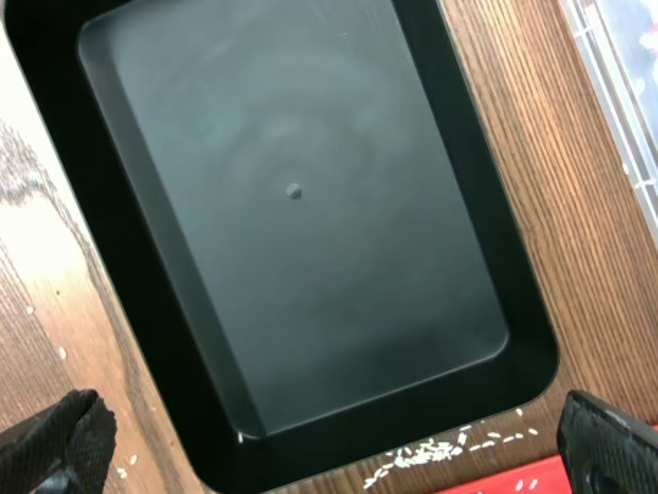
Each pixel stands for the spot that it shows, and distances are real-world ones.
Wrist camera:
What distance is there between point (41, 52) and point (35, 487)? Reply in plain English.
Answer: That's roughly 9.0 inches.
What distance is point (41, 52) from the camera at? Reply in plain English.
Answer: The camera is 9.1 inches from point (41, 52).
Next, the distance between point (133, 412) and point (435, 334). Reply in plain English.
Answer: Approximately 7.1 inches.
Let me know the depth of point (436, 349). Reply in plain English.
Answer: Estimated at 10.2 inches.
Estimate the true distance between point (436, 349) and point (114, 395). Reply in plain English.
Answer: Estimated: 7.4 inches.
